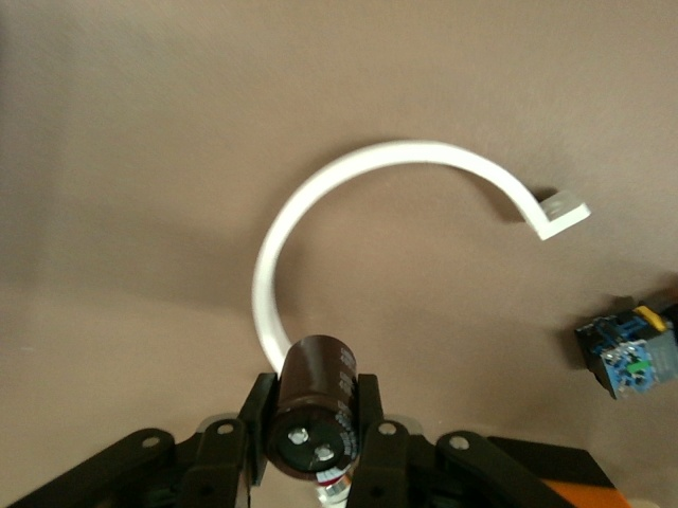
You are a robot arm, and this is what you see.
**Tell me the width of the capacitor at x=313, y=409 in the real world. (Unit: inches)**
around 1.0 inches

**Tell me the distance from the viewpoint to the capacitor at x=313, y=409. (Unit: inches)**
around 4.8 inches

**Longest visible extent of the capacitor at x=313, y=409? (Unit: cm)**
around 5.0 centimetres

